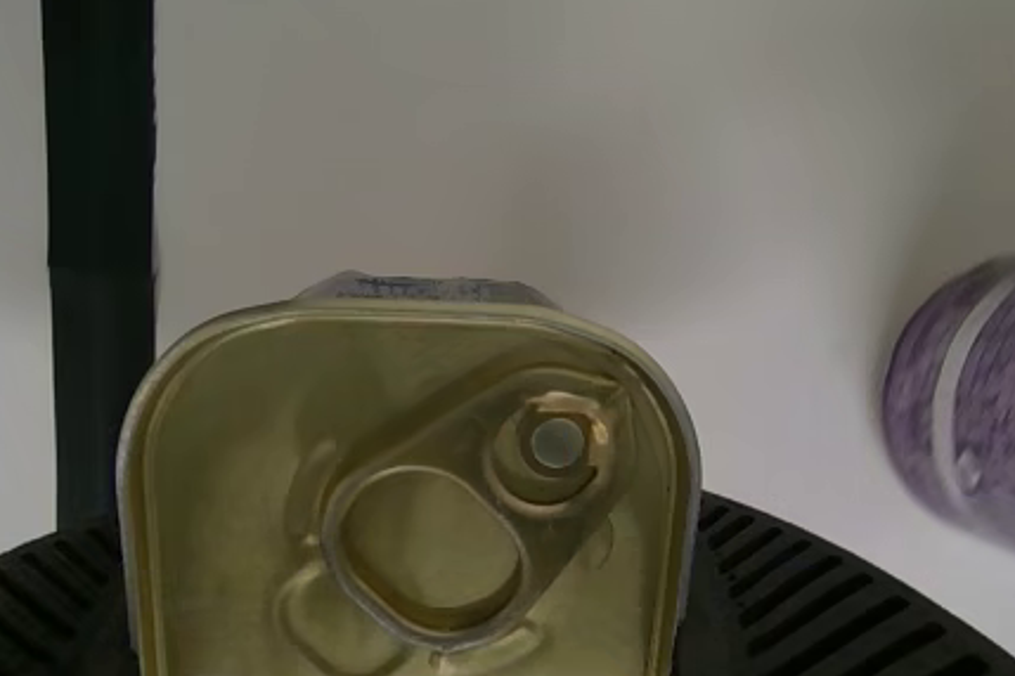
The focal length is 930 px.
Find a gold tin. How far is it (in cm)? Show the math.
Position in the image: (405, 504)
Endpoints: (140, 650), (668, 650)
Apparent span = 668 - 140 = 528 px
Actual span ≈ 5.0 cm
Depth = focal length × actual span / apparent span = 930 × 5.0 / 528 = 8.8 cm
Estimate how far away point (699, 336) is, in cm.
17.3
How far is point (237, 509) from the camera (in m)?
0.085
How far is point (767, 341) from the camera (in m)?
0.175
